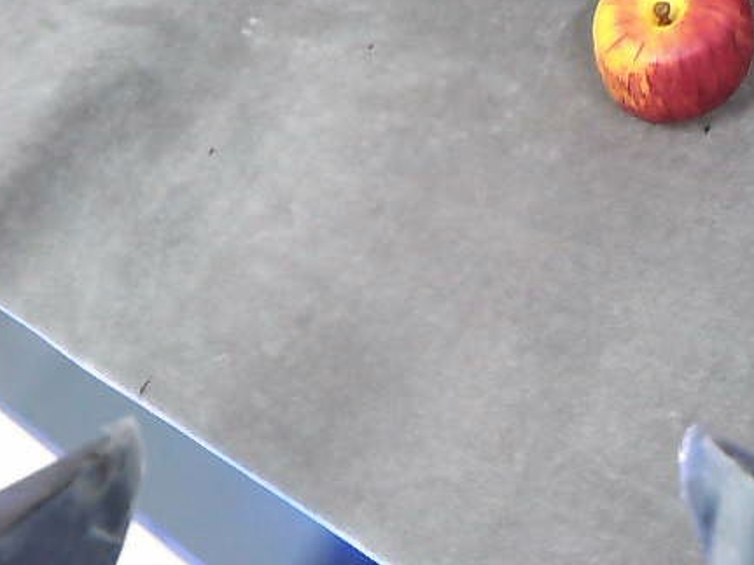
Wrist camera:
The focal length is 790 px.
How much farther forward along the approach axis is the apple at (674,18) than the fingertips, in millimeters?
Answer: 251 millimeters
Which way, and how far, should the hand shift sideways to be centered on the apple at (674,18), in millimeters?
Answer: 113 millimeters right
